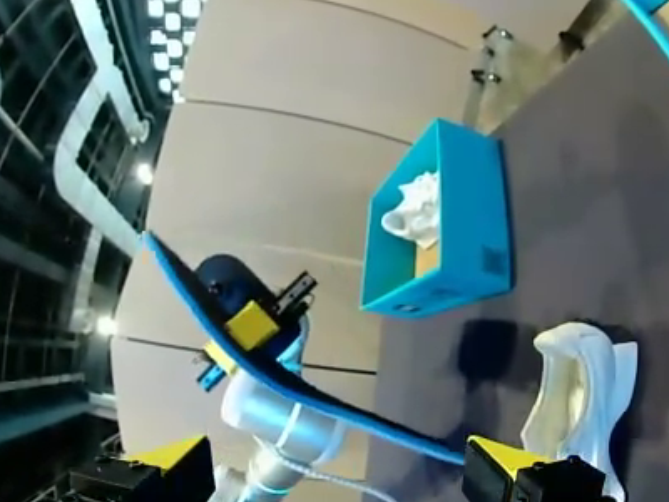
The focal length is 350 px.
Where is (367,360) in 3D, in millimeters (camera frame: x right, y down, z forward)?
(176, 583, 1817)

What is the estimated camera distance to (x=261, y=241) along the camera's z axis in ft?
6.540

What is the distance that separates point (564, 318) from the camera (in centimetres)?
39.3

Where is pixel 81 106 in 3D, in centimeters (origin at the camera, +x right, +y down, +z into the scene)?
(-343.7, -219.4, 365.9)

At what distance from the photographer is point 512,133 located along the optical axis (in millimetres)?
582

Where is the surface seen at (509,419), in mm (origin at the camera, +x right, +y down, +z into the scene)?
(267, 243, 440)

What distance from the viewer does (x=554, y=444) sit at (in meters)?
0.281

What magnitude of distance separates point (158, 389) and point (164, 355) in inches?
8.15

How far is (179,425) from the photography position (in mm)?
1634

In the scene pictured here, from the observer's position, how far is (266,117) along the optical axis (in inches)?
78.39

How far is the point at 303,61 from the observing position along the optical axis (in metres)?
1.953

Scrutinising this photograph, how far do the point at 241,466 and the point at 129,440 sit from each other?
0.708 metres

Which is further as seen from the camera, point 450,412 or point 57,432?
point 57,432

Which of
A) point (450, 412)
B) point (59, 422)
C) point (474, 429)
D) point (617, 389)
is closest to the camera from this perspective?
point (617, 389)

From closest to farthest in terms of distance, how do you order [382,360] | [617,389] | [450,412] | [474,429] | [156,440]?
[617,389], [474,429], [450,412], [382,360], [156,440]

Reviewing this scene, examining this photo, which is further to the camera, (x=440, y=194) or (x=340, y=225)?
(x=340, y=225)

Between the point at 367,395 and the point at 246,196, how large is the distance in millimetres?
1295

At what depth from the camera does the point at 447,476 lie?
539mm

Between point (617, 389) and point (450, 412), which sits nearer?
point (617, 389)

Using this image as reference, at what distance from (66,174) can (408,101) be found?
459.1cm

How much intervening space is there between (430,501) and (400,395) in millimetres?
299

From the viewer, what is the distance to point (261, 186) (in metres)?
1.993

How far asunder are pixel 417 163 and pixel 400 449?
0.671 m
